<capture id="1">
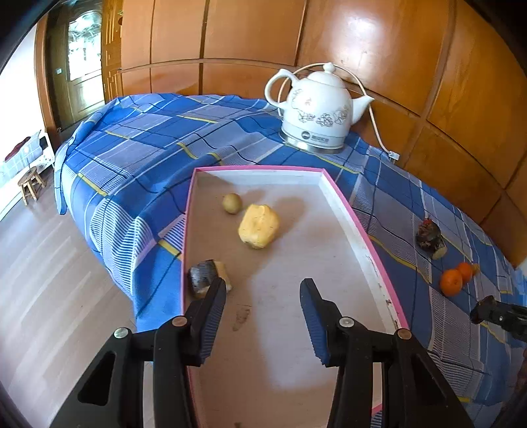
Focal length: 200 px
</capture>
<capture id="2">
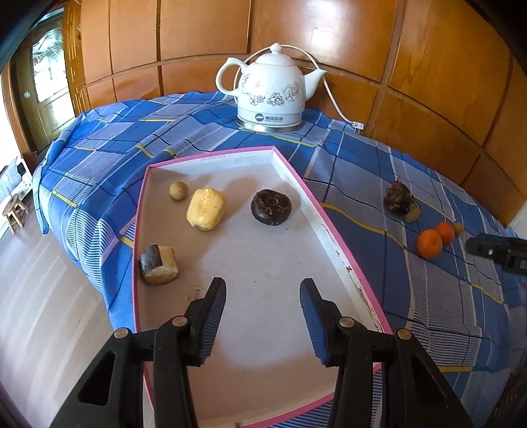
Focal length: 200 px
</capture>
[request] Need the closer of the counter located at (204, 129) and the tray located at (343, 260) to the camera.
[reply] The tray
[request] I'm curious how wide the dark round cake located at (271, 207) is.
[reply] 4.3 cm
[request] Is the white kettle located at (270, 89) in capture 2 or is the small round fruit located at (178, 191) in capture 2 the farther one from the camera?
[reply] The white kettle
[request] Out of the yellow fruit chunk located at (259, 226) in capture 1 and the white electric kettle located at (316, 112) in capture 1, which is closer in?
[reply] The yellow fruit chunk
